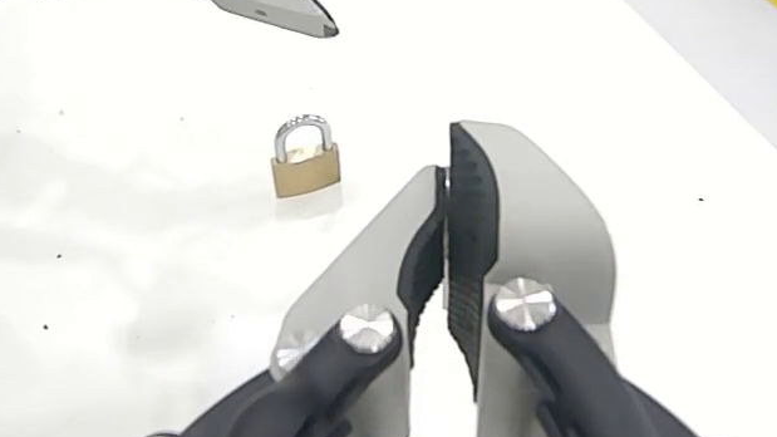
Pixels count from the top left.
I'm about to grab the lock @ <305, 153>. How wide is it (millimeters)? approximately 44 mm
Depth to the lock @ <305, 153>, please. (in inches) approximately 15.5 in
